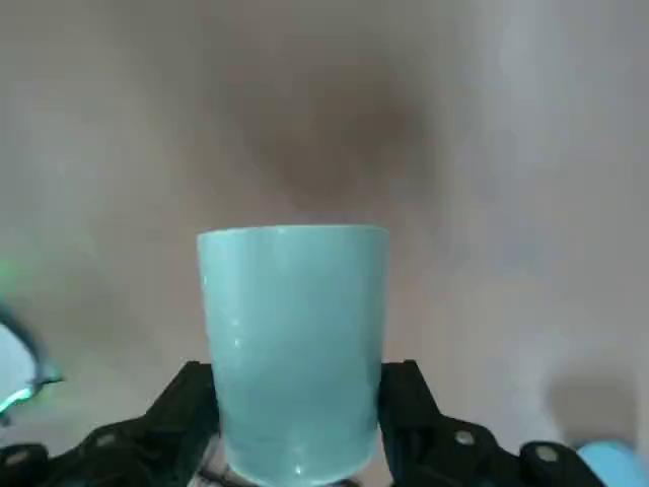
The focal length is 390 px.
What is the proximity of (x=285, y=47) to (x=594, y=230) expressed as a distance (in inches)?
10.33

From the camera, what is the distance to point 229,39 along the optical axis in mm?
285

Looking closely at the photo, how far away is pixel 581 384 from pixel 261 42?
398 millimetres

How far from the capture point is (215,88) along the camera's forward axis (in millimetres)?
306

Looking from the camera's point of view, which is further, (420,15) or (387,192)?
(387,192)

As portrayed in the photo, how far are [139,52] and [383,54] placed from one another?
19.2cm

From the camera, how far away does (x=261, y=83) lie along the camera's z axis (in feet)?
0.969

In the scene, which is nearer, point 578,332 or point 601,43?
point 601,43

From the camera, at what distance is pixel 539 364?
0.356 m

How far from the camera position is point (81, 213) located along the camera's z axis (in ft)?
1.327

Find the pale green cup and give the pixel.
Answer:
(295, 335)

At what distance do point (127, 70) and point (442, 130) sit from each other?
0.837 ft

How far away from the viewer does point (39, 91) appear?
0.347 m

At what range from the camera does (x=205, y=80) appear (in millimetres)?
305

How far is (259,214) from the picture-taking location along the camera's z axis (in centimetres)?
35.2

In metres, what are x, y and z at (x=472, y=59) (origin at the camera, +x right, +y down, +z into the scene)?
(0.094, -0.123, 0.254)

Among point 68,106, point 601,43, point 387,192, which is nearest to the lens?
point 601,43

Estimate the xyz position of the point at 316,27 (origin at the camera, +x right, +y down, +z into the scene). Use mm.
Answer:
(-7, -151, 268)
